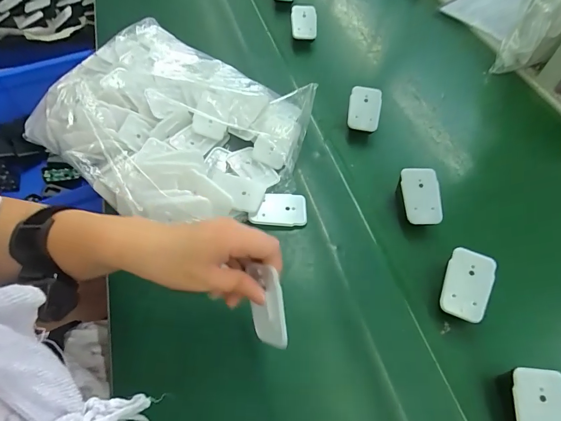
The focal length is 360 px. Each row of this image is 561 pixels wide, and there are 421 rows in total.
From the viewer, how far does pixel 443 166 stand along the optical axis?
484 mm

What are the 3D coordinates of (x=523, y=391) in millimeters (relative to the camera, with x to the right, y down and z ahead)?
(206, 153, 301)

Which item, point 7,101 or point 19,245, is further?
point 7,101

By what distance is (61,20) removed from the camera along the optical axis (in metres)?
0.870

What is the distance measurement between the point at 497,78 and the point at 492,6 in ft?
0.683

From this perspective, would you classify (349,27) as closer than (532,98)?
No

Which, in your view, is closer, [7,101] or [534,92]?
[534,92]

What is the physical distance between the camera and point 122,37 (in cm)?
50.9

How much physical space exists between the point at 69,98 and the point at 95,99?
32mm

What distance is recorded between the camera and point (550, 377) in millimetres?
302

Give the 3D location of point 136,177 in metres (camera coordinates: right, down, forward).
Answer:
(-0.160, -0.037, 0.395)

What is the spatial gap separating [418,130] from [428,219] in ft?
0.540

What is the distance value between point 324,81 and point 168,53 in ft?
1.042

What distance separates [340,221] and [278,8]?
46.3cm

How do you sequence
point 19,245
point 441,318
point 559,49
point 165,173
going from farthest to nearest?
point 559,49 > point 165,173 > point 441,318 > point 19,245

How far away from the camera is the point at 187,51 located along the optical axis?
0.534 m

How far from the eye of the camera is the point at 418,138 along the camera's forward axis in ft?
1.652

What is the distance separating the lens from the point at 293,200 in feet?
1.415

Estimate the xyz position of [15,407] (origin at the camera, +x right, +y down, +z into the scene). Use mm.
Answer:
(-145, 108, 195)

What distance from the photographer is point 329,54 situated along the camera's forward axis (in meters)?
0.642

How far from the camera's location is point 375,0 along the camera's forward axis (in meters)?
0.764

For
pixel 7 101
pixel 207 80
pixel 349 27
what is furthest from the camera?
pixel 7 101

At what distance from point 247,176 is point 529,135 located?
0.462m
